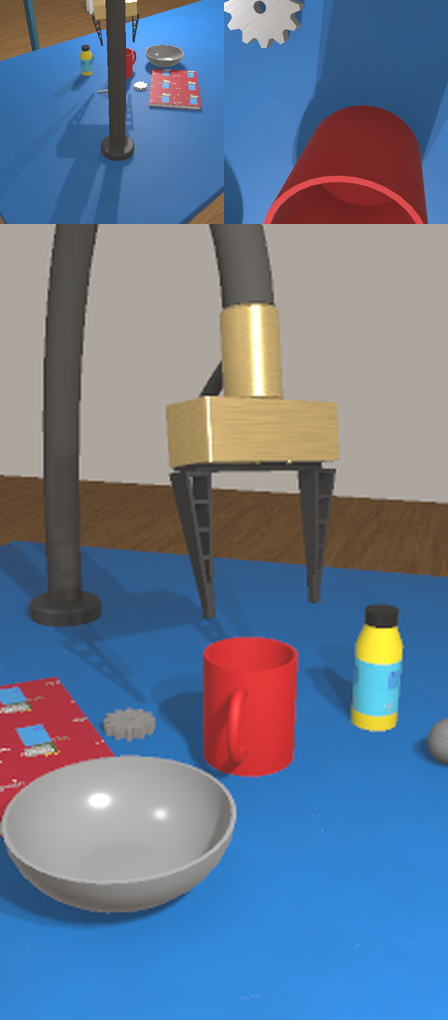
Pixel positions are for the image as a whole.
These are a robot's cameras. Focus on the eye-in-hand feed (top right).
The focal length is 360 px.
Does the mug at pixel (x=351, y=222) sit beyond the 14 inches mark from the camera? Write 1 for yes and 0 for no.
0
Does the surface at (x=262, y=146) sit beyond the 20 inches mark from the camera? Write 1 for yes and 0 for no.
0
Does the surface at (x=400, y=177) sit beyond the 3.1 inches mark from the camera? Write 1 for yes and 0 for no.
1
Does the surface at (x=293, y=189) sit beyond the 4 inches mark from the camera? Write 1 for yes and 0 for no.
1
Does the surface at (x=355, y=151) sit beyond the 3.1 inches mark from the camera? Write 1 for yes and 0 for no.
1
